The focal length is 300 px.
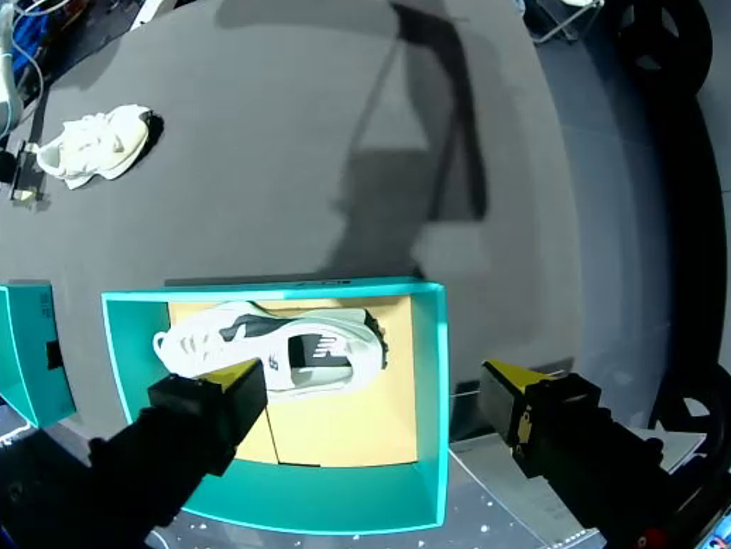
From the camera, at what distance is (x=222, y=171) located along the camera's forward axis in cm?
37.9

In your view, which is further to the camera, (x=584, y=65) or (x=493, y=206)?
(x=584, y=65)

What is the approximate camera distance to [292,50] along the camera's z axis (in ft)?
1.221

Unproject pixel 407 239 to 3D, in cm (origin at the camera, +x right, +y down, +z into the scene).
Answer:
(5.4, -4.6, 38.4)

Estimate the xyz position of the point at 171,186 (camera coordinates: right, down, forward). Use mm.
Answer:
(-304, -129, 378)

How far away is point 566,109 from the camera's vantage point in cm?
114.9

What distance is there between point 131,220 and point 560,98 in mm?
1844

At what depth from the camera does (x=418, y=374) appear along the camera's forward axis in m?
0.356

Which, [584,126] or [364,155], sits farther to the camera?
[584,126]

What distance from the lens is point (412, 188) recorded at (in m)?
0.382

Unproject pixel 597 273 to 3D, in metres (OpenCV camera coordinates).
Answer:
(1.165, 0.011, 1.176)

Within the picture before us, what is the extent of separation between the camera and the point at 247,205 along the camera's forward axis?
380 mm

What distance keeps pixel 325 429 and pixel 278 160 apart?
1.257 feet

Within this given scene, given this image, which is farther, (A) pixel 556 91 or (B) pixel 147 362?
(A) pixel 556 91

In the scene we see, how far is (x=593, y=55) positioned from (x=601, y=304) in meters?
1.655

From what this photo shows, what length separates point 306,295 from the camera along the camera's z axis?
0.244 m

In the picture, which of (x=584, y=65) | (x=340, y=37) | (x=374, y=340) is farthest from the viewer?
(x=584, y=65)

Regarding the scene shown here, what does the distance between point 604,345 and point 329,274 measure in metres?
1.592

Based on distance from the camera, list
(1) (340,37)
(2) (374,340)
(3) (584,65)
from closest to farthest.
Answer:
1. (2) (374,340)
2. (1) (340,37)
3. (3) (584,65)

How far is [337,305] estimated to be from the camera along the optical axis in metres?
0.380

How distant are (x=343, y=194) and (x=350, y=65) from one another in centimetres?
21.1

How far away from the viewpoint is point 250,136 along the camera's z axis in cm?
37.7

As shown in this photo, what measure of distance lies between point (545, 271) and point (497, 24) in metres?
0.469
